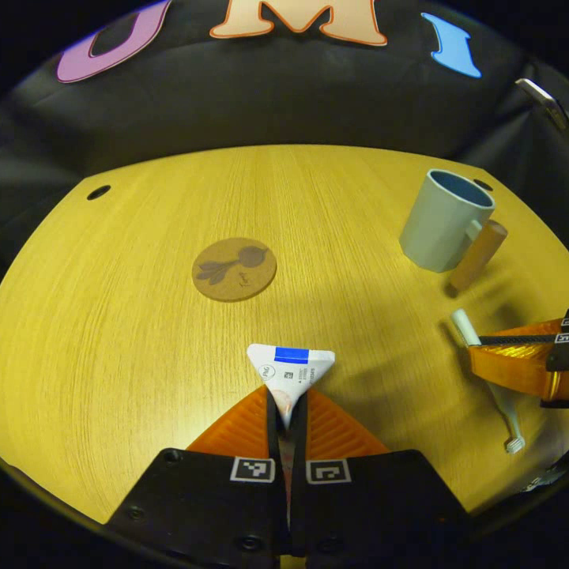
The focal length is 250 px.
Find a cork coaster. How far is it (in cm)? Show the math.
Position in the image: (235, 269)
Edge pixels: (193, 280), (276, 259)
Apparent span = √((276 − 193)² + (280 − 259)²) = 86 px
Actual span ≈ 7.5 cm
Depth = focal length × actual span / apparent span = 250 × 7.5 / 86 = 21.8 cm
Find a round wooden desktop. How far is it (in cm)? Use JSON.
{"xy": [119, 332], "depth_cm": 17.4}
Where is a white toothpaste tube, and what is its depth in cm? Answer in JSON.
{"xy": [289, 368], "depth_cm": 13.0}
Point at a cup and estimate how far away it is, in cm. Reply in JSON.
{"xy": [442, 220], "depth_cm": 17.3}
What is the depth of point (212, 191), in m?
0.307
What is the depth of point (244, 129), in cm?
42.2
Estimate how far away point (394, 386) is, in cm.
15.3
